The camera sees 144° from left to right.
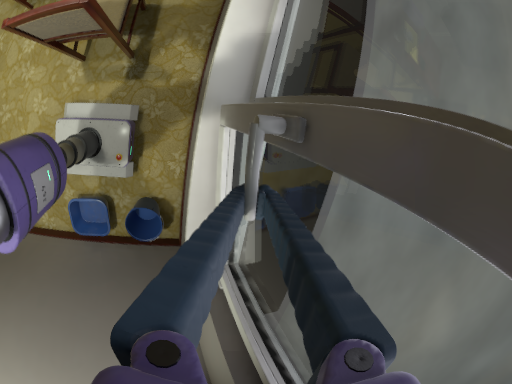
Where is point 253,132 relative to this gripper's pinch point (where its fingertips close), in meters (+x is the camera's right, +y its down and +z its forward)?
(-0.001, -0.077, -0.088)

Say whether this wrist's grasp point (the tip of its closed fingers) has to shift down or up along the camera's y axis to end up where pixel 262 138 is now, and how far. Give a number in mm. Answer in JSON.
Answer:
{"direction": "up", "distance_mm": 72}

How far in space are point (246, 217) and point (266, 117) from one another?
0.409 ft

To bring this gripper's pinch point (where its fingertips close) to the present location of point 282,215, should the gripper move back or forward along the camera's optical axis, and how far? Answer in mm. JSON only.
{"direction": "back", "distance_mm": 118}

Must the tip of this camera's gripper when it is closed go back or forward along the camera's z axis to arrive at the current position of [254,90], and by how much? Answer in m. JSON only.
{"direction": "forward", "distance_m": 0.282}

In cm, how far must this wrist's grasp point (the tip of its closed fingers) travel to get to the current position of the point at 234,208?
11.1

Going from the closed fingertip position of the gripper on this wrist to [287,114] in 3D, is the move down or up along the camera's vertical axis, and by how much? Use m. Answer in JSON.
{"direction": "up", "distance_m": 0.108}

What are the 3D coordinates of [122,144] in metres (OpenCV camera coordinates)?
(-0.819, -0.292, 1.037)

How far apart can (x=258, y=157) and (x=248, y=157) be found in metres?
0.011

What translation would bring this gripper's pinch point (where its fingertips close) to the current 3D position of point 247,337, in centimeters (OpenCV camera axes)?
(-2.1, 38.4, 15.3)

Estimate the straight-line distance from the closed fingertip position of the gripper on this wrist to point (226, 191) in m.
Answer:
0.323

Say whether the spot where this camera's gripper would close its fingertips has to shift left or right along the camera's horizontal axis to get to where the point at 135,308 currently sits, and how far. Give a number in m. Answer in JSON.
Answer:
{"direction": "left", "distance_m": 0.039}

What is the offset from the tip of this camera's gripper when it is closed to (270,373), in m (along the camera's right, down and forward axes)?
(0.037, 0.430, 0.052)

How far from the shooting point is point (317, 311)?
7.1 centimetres

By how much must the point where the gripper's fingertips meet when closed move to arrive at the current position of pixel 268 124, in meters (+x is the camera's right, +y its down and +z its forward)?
(0.015, -0.086, -0.090)

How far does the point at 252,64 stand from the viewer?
57.6 centimetres

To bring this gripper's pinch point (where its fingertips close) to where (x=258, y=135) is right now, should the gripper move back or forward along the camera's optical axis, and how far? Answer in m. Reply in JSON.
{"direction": "back", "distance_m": 0.087}

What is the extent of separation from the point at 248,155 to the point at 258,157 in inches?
0.45

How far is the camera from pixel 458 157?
7.1 centimetres

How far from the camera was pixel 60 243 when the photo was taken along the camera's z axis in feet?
3.570
